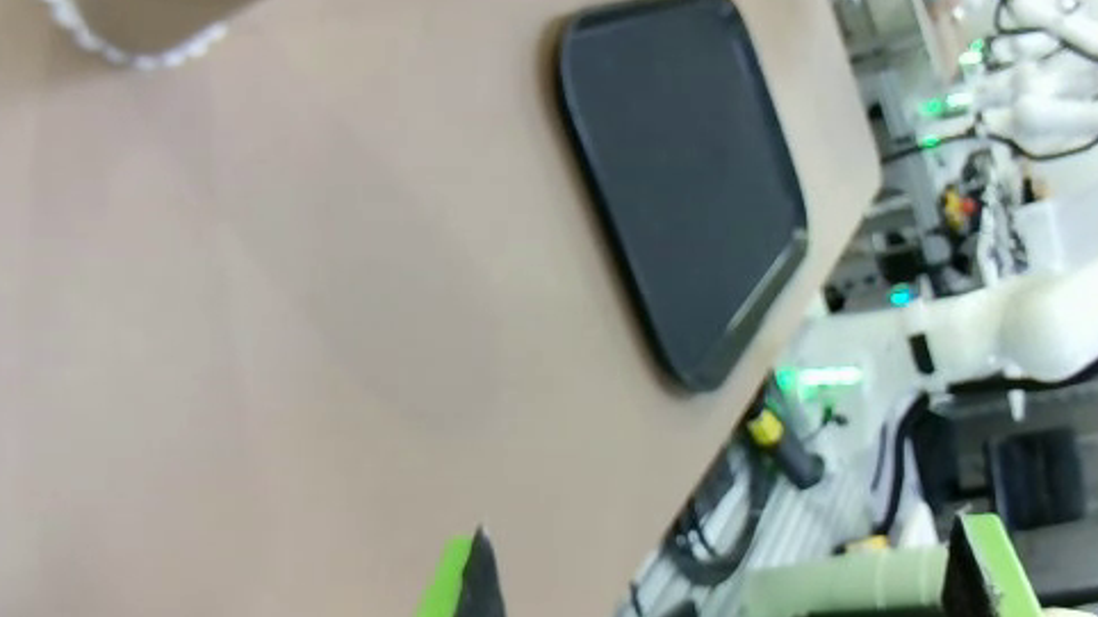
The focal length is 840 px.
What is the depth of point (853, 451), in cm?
110.1
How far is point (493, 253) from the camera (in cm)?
41.0
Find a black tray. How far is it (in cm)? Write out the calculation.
Location: (670, 119)
Edge pixels: (631, 3), (748, 343)
Span in the image = sqrt((748 - 631)^2 + (343 - 3)^2) = 360 px
True span: about 26.3 cm
Depth = focal length * true span / span in the image = 840 * 26.3 / 360 = 61.4 cm
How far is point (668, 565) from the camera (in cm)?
75.3
